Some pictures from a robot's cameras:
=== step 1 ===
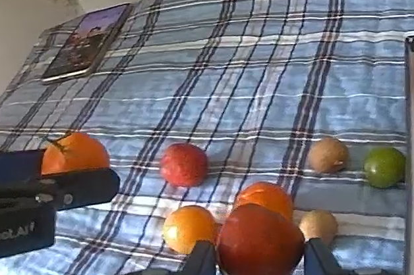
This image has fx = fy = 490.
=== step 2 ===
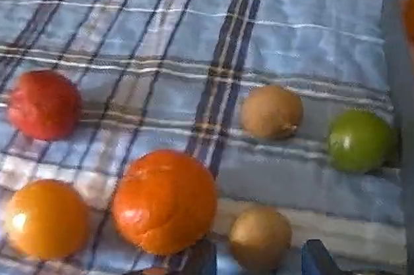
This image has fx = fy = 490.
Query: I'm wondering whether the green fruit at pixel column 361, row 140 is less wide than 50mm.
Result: Yes.
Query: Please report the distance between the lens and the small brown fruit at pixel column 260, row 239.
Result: The depth is 166mm.
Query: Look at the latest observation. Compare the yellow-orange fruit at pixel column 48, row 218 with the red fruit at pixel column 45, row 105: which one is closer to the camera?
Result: The nearer one is the yellow-orange fruit.
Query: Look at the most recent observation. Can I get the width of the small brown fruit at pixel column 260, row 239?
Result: About 24mm across.
